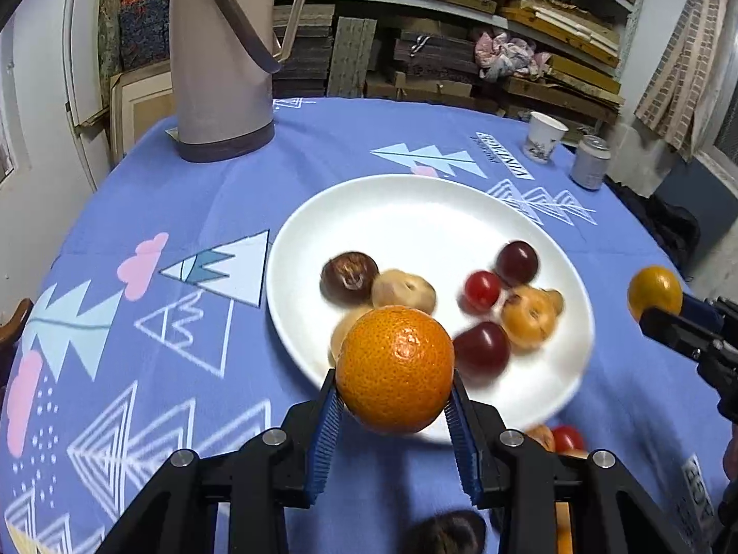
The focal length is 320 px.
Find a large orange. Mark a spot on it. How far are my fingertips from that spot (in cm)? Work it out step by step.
Where the fingertips would meet: at (393, 380), depth ≈ 13.1 cm
Large orange: at (394, 370), depth ≈ 9.4 cm
Forward = object depth − fingertip depth = 9.4 − 13.1 = -3.7 cm
Right of the fingertips ≈ 0.0 cm
Down from the fingertips ≈ -1.3 cm
Total distance = √(forward² + right² + down²) = √((-3.7)² + 0.0² + (-1.3)²) = 3.9 cm
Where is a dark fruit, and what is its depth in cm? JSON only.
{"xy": [517, 264], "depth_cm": 24.8}
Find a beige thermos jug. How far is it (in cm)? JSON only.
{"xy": [225, 49], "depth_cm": 25.4}
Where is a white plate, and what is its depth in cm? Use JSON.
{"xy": [443, 231], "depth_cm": 30.5}
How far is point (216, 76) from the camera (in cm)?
27.9
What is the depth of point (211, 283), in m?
0.232
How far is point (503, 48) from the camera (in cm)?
101.1
